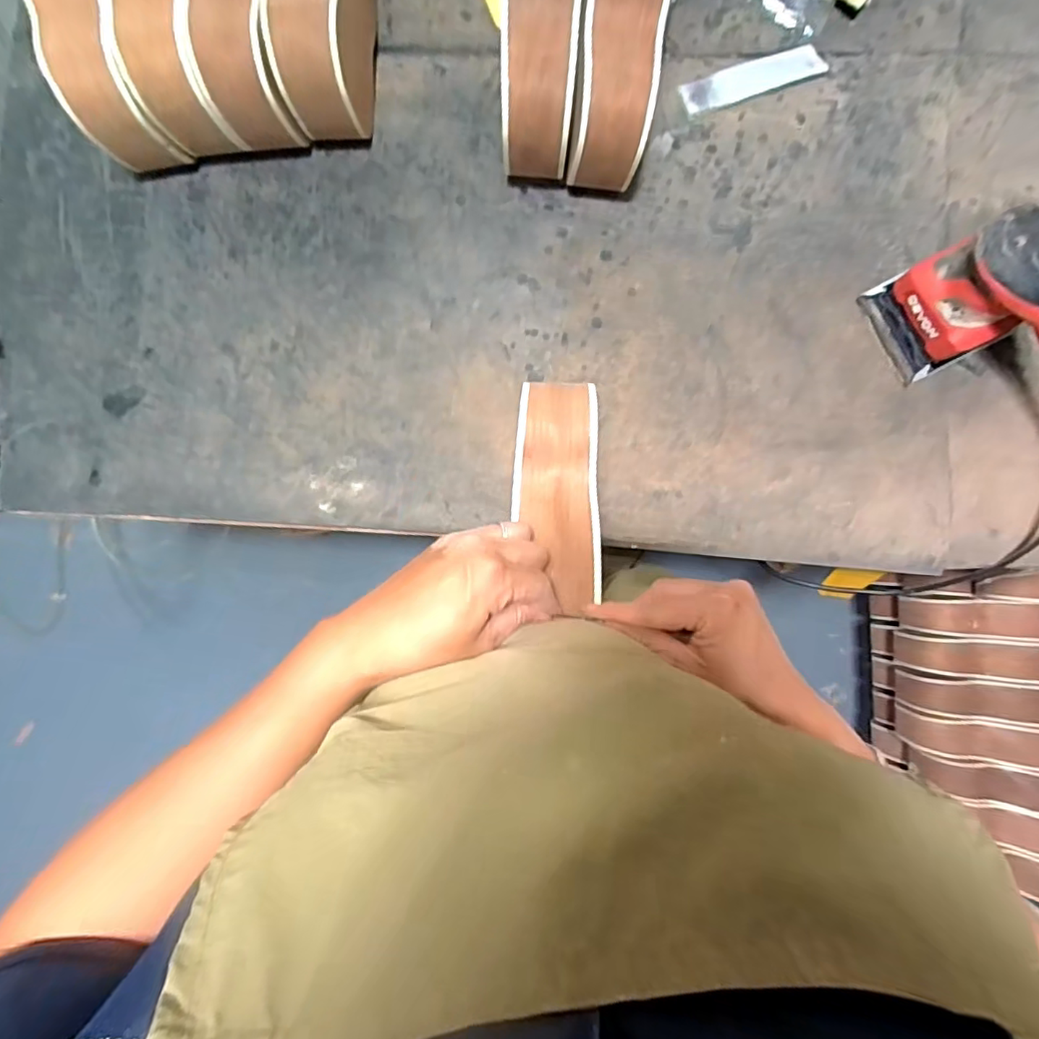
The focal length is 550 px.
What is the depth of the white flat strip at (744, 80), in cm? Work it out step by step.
Edges: (683, 102), (819, 56)
Actual size: about 15.3 cm
Apparent size = sqrt((819 - 683)^2 + (102 - 56)^2) = 144 px
Distance = focal length * actual size / apparent size = 550 * 15.3 / 144 = 58.4 cm
